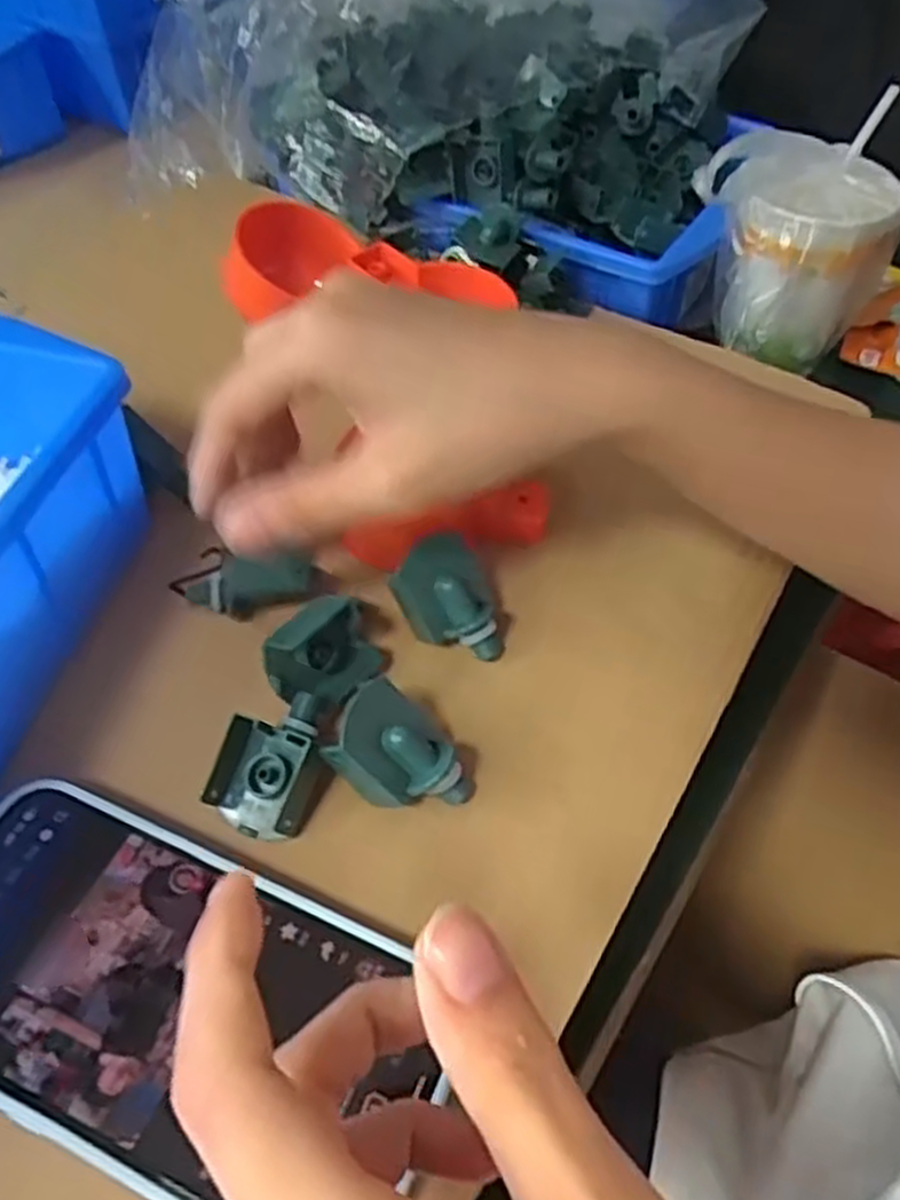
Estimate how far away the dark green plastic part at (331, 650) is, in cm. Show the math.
Edge pixels: (267, 679), (365, 630)
Real size: about 3.6 cm
Apparent size = sqrt((365 - 267)^2 + (679 - 630)^2) = 110 px
Focal length: about 890 px
Distance from the camera = focal length * real size / apparent size = 890 * 3.6 / 110 = 29.1 cm
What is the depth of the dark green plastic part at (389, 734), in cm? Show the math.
Edge pixels: (351, 696), (466, 802)
Real size: about 4.7 cm
Apparent size = sqrt((466 - 351)^2 + (802 - 696)^2) = 156 px
Distance from the camera = focal length * real size / apparent size = 890 * 4.7 / 156 = 26.8 cm
